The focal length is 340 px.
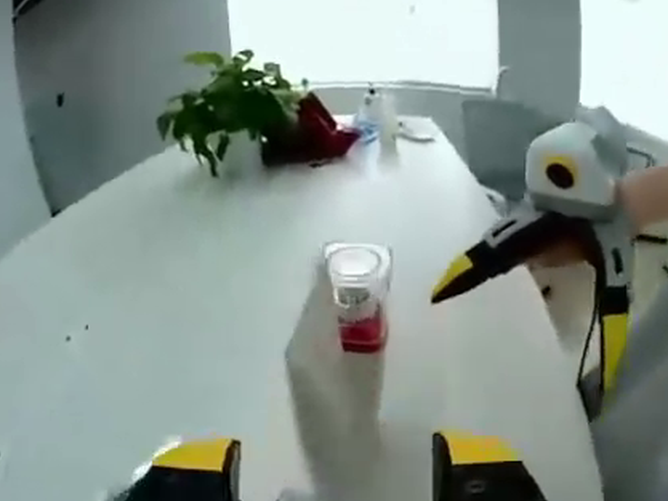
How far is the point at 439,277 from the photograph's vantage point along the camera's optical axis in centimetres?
44.0

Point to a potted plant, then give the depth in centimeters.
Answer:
(231,98), 73.0 centimeters

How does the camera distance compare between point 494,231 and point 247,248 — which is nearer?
point 494,231

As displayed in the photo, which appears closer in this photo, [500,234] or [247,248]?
[500,234]

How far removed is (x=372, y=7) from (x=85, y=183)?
2809 mm

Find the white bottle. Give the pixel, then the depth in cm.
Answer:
[359,285], 16.5 cm

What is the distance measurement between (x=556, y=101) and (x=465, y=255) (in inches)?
95.31

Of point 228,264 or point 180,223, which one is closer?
point 228,264

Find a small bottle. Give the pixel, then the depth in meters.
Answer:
(375,106), 1.347 meters

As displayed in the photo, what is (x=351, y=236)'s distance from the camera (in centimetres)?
54.8

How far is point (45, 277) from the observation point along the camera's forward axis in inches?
19.48

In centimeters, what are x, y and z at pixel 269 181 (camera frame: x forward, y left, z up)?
(81.0, 15.5, 17.0)

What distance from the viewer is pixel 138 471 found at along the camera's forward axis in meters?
0.210

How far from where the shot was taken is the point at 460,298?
1.316 ft

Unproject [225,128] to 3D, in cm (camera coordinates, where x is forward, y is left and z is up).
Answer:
(74.7, 25.6, 29.5)

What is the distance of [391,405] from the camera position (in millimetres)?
276

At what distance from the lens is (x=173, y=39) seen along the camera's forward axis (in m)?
1.936

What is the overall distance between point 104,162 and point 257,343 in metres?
2.955

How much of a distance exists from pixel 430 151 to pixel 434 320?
78.5 centimetres

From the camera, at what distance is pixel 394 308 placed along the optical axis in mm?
390
